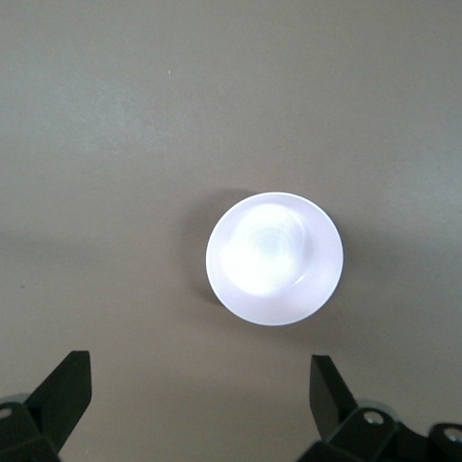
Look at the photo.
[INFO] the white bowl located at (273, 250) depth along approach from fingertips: 20.3 cm
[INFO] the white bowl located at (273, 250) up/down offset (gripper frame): 2.9 cm up
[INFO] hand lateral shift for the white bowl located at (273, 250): 5.8 cm to the right
